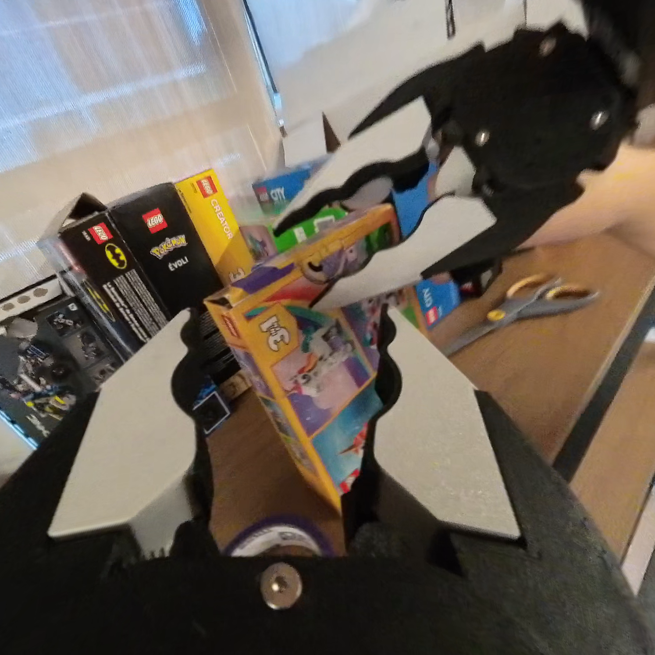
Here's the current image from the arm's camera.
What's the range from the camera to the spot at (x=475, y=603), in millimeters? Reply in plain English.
The z-distance from the camera to the spot at (x=475, y=603) is 49 mm.
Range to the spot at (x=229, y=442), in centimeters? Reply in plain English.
The estimated depth of the spot at (x=229, y=442) from the camera is 39 cm.
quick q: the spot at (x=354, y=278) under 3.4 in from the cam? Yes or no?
No
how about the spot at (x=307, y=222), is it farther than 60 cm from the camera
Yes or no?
No
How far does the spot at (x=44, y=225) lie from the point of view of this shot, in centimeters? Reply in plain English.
From the viewpoint of this photo, the spot at (x=44, y=225) is 51 cm away.
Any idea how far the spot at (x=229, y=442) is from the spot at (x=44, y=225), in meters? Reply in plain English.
From the spot at (x=229, y=442) to the spot at (x=44, y=225) it is 0.46 m.
